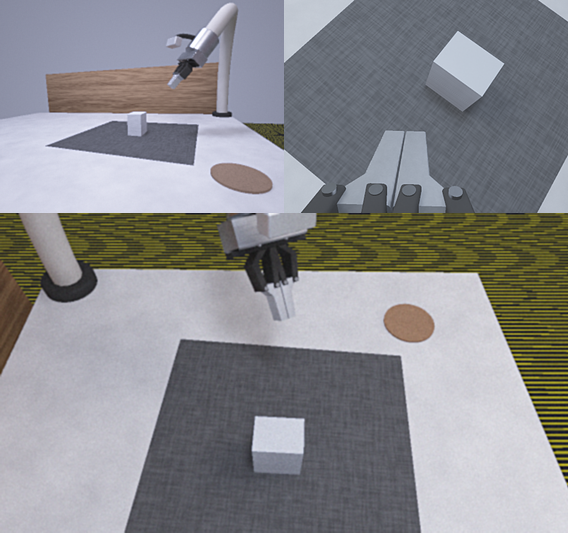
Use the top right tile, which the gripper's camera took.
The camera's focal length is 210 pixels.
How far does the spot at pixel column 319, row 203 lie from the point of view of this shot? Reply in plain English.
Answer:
Looks like 0.065 meters.
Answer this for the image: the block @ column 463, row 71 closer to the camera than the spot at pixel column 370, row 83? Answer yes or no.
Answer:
Yes.
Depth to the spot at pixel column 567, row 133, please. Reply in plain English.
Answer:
The depth is 0.293 meters.
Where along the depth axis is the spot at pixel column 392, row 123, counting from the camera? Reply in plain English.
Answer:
Somewhere near 0.267 meters.
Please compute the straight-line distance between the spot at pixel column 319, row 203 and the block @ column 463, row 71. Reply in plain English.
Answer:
approx 0.181 meters
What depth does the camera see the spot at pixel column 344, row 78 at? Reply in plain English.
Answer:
The camera is 0.274 meters from the spot at pixel column 344, row 78.
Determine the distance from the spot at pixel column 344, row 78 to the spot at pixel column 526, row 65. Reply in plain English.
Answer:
0.253 meters
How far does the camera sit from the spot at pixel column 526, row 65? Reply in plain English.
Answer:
Somewhere near 0.311 meters.
